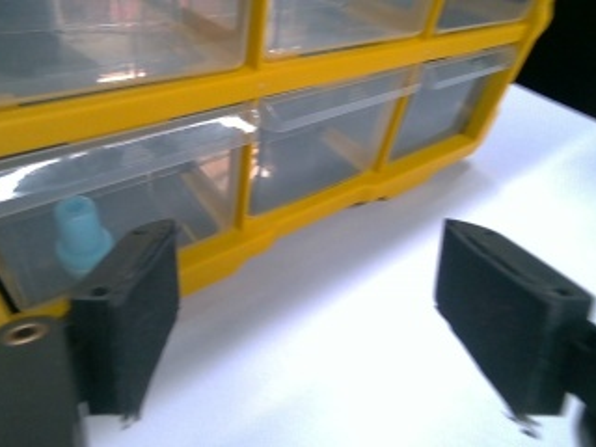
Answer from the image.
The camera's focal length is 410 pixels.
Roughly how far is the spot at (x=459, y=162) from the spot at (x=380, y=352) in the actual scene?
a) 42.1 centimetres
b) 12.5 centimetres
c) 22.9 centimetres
c) 22.9 centimetres
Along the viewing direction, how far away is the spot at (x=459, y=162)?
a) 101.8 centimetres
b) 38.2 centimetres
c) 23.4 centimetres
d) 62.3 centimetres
b) 38.2 centimetres
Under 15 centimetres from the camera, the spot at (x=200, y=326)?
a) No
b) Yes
a) No
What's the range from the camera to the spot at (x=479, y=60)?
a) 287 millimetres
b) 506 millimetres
a) 287 millimetres
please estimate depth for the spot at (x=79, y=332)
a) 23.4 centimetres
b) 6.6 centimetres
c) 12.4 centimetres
b) 6.6 centimetres
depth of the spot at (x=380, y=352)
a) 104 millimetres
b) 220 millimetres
b) 220 millimetres
